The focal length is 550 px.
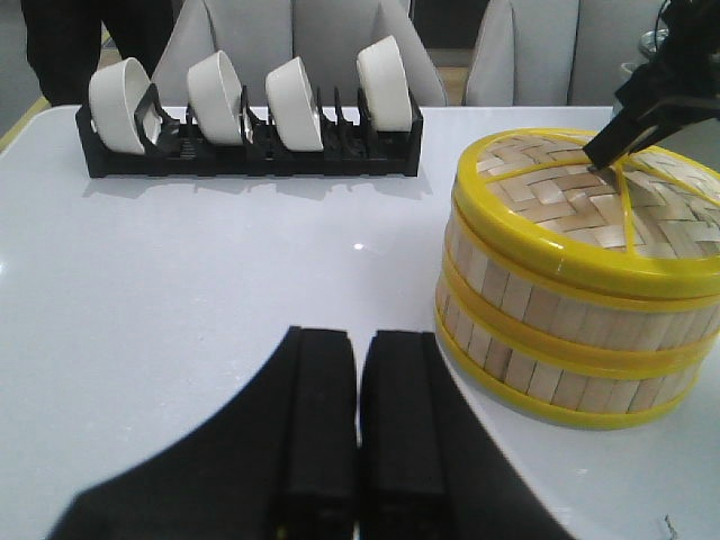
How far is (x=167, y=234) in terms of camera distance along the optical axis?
0.582 metres

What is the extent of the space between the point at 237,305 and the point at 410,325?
15.5 cm

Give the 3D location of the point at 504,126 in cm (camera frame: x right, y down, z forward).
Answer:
(22.0, -18.2, 84.9)

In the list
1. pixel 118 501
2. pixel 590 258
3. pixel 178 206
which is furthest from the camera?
pixel 178 206

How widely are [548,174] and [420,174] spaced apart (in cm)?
31.6

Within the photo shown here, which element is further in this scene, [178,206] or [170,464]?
[178,206]

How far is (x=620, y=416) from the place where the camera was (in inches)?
15.79

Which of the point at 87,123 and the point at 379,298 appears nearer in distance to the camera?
the point at 379,298

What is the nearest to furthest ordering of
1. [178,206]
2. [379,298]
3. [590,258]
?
[590,258] < [379,298] < [178,206]

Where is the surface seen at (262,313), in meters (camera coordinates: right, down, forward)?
(-0.087, 0.061, 0.489)

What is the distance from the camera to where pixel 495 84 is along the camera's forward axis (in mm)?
984

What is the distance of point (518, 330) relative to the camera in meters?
0.387

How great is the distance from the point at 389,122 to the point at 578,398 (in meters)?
0.408

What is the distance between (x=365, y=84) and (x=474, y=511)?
2.092ft

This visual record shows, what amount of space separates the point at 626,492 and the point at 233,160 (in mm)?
526

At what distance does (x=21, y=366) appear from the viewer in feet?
1.406

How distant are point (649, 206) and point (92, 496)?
38.9 cm

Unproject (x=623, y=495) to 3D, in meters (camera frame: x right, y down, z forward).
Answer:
(0.174, 0.166, 0.367)

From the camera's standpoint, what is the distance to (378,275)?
54.5 centimetres

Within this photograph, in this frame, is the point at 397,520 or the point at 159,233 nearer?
the point at 397,520

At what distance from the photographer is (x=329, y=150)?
704mm

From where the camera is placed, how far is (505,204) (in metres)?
0.385

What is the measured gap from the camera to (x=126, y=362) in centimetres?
43.6
